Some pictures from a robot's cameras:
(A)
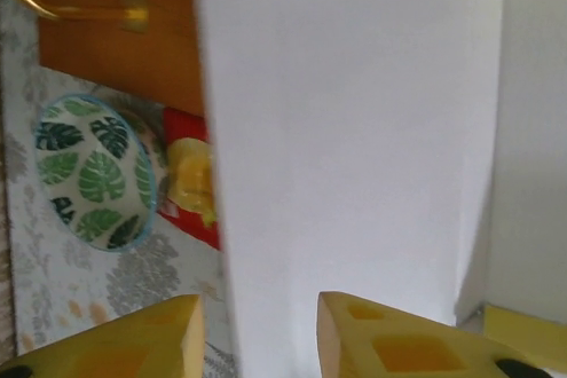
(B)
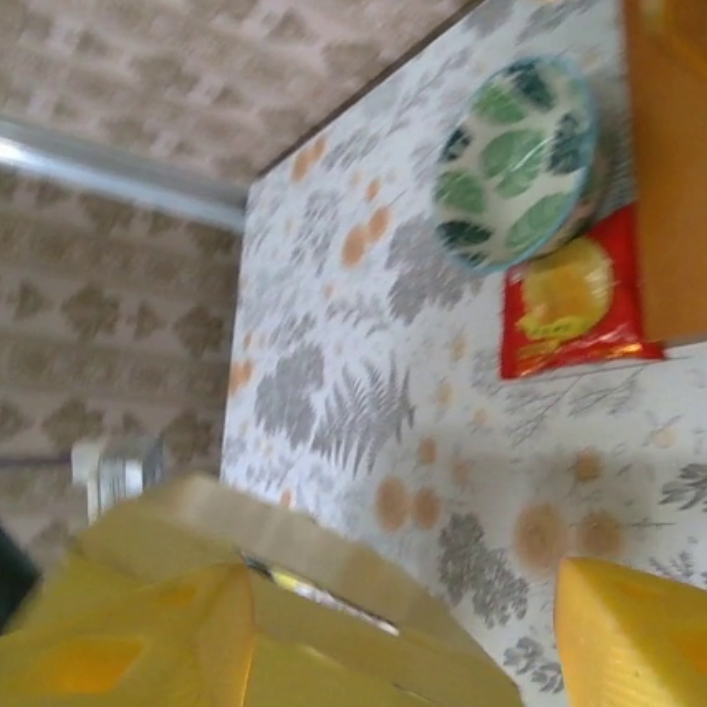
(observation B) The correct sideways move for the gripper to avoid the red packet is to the left.
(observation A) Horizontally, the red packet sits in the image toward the left.
